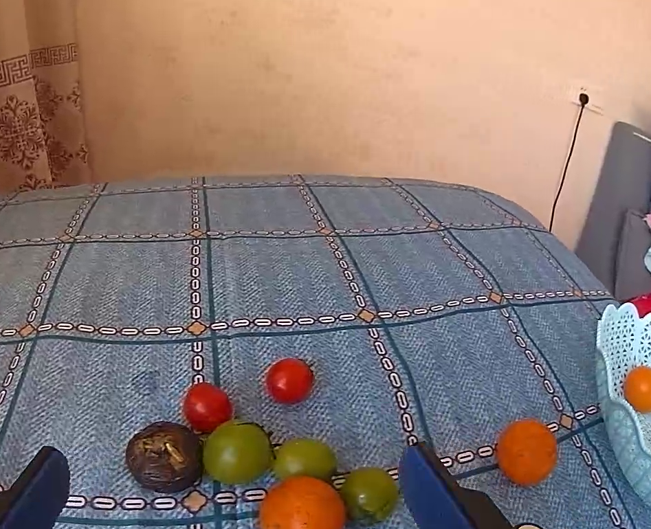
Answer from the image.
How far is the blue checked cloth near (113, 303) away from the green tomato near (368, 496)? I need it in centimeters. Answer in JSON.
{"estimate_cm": 22.4}
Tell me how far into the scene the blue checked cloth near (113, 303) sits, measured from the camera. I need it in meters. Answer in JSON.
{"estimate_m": 0.284}
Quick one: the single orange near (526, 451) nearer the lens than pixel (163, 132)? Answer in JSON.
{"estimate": true}
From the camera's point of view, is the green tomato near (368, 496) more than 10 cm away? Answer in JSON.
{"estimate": true}
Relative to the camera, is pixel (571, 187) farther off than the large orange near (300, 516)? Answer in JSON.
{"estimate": true}
